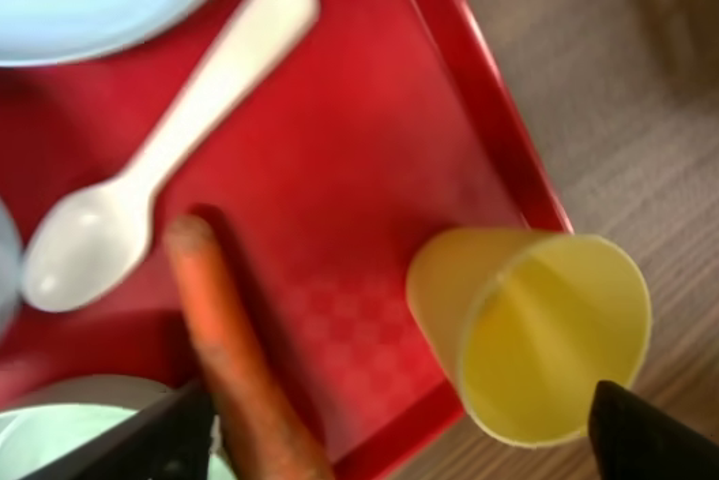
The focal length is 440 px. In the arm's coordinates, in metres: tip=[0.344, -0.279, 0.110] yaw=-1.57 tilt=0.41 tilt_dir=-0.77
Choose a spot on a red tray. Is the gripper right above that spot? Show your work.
Red tray: at (377, 205)
Going straight down, the gripper lands at: (332, 278)
Gap right in the image ~ 0.022 m
Gap up in the image ~ 0.033 m
Image right, in the arm's axes = (cos(yaw), sin(yaw)) = (cos(-1.57), sin(-1.57)) = (0.001, -1.000)
Image up, in the arm's axes = (-sin(yaw), cos(yaw)) = (1.000, 0.001)
Move = gap right * image right + gap up * image up = 0.022 * (0.001, -1.000) + 0.033 * (1.000, 0.001) = (0.033, -0.022) m
Target = tip + move = (0.344, -0.279) + (0.033, -0.022) = (0.377, -0.301) m
Distance to move = sqrt(0.033**2 + (-0.022)**2) = 0.040 m
Lined up (within 0.02 m)? 0.040 >= 0.02, so no
